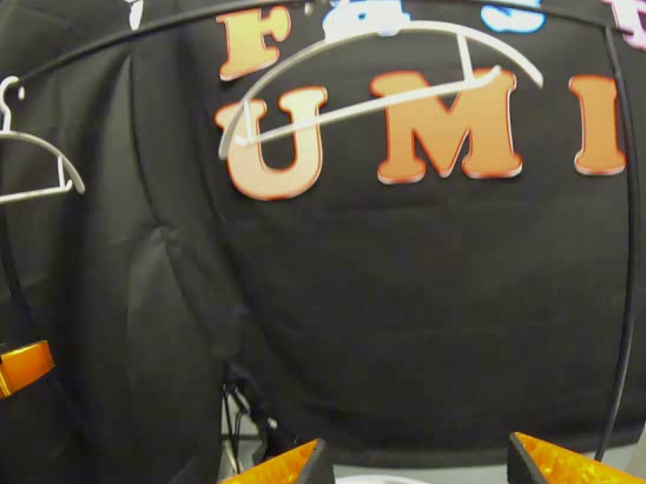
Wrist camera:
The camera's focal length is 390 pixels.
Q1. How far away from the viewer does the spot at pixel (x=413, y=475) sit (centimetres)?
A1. 110.8 centimetres

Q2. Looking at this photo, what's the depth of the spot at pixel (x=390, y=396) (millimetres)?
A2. 1101 millimetres

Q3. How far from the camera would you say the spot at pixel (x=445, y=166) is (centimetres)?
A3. 92.1 centimetres

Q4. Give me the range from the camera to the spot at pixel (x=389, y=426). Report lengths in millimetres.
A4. 1134 millimetres

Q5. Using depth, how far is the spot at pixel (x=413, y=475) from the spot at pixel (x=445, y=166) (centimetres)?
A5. 120.9 centimetres

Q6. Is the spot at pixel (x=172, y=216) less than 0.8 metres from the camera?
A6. no

